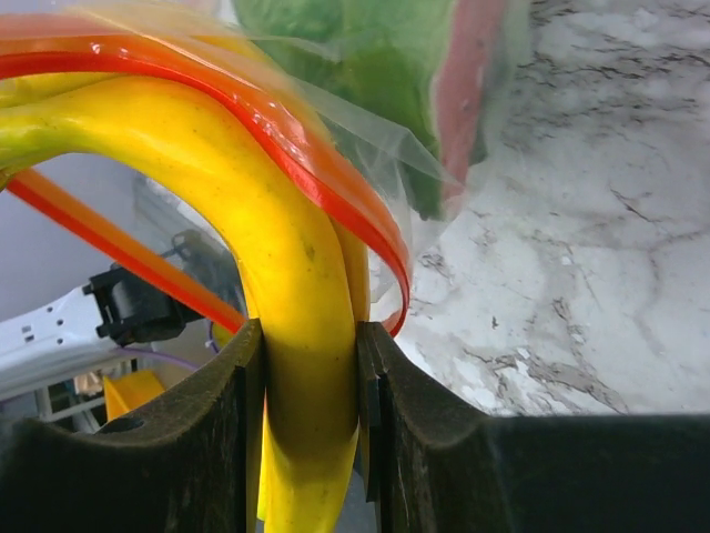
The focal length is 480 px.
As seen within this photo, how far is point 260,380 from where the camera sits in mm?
105

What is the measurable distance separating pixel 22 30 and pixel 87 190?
2.292ft

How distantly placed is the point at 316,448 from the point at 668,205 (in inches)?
8.21

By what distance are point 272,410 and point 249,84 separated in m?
0.082

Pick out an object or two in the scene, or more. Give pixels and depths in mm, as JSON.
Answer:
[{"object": "zipper", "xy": [198, 83], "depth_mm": 110}]

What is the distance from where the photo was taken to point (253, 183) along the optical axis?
4.37 inches

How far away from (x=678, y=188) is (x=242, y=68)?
0.704ft

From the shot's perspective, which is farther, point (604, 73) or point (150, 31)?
point (604, 73)

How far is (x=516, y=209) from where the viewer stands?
292 millimetres

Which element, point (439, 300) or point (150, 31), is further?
point (439, 300)

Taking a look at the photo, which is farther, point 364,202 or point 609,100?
point 609,100

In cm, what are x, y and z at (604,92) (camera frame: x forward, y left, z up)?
(24.5, -12.5, 8.7)

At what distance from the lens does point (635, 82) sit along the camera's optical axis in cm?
23.4

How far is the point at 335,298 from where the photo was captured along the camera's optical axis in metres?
0.121

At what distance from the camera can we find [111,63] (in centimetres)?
10.8

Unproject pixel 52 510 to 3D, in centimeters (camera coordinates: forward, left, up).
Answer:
(3.4, 2.2, -1.8)

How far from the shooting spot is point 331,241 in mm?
120

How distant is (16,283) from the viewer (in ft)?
2.251
